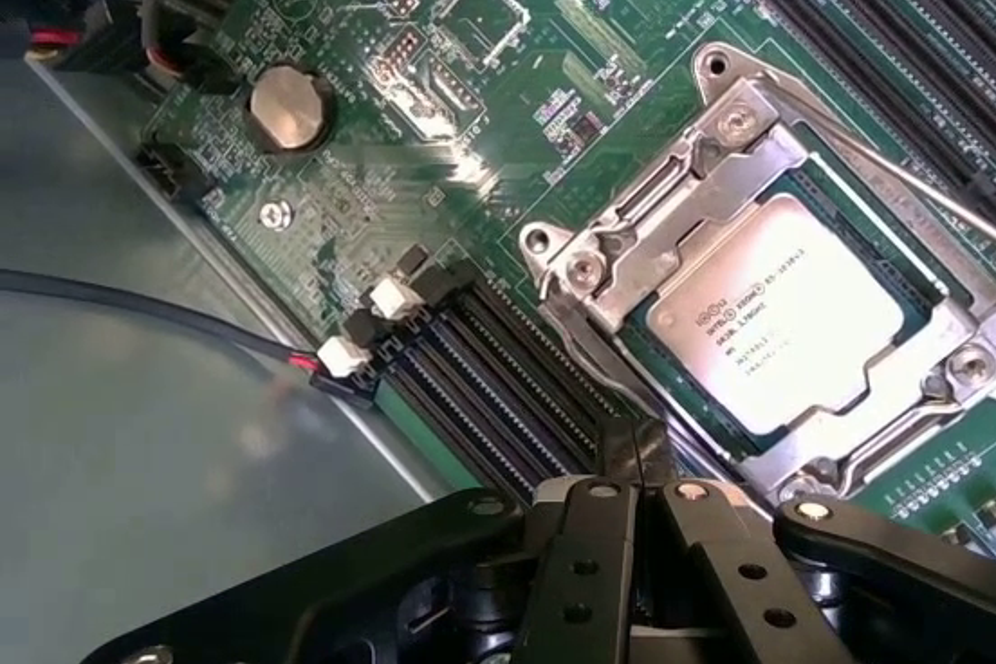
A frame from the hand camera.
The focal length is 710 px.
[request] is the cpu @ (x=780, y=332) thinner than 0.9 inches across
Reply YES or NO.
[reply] NO
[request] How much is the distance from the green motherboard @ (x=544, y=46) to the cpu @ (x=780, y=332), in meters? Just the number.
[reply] 0.082
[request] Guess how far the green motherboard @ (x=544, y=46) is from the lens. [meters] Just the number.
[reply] 0.161
